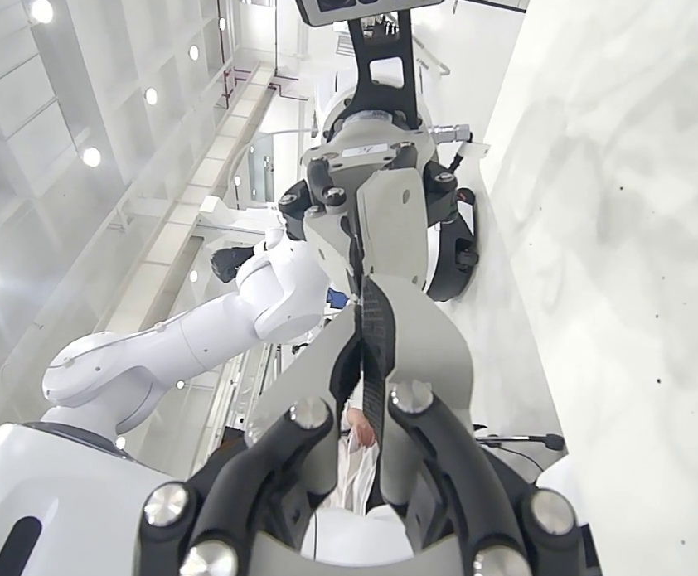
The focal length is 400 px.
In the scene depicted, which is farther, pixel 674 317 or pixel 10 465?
pixel 10 465

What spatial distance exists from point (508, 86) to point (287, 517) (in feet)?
1.647

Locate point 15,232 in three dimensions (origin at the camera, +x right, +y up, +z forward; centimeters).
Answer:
(-297.2, 51.1, 338.3)

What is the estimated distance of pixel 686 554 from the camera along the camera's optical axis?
16.2 cm

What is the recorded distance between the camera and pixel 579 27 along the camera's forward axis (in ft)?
1.012

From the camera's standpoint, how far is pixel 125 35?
413.8cm

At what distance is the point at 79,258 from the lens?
161.49 inches

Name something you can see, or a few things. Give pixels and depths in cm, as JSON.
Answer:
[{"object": "table", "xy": [676, 259], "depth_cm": 19.5}]

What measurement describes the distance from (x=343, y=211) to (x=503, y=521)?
13.6 cm

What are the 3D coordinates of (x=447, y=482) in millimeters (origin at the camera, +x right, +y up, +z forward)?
(18, -35, 70)

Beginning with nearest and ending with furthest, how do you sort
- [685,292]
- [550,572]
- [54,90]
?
[550,572], [685,292], [54,90]

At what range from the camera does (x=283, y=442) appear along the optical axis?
3.02 inches

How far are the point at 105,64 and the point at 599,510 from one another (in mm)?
5208

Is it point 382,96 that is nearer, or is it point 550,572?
point 550,572

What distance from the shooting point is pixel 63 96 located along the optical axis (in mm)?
3676

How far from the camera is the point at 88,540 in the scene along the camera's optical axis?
35.2 cm

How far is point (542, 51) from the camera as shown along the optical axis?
37.2 cm

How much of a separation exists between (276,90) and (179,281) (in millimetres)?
3185
